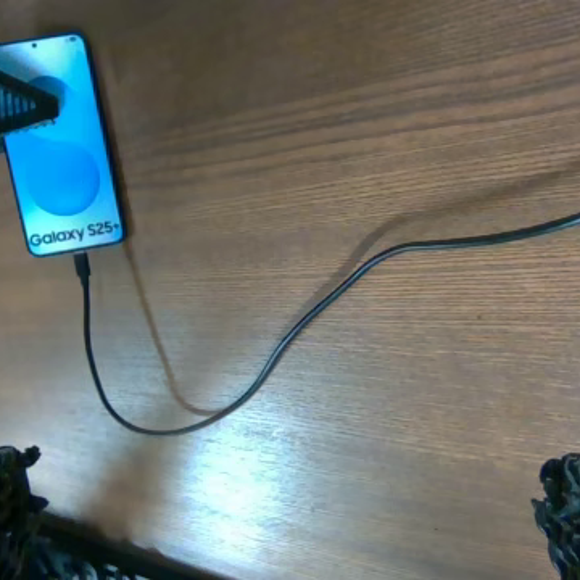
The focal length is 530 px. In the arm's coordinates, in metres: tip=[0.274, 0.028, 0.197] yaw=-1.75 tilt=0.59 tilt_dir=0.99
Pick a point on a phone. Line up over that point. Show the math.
Phone: at (58, 153)
Going straight down, the gripper lands at: (497, 288)
Gap right in the picture ≈ -0.314 m
Gap up in the picture ≈ 0.071 m
Picture right, in the arm's axes = (cos(yaw), sin(yaw)) = (cos(-1.75), sin(-1.75)) = (-0.178, -0.984)
Picture up, in the arm's axes = (-sin(yaw), cos(yaw)) = (0.984, -0.178)
Move = gap right × picture right + gap up × picture up = -0.314 × (-0.178, -0.984) + 0.071 × (0.984, -0.178) = (0.126, 0.296) m
New position = tip + move = (0.274, 0.028) + (0.126, 0.296) = (0.400, 0.324) m
Length of the move = √(0.126² + 0.296²) = 0.322 m
Lined up to begin with (within 0.02 m)? 0.322 ≥ 0.02, so no
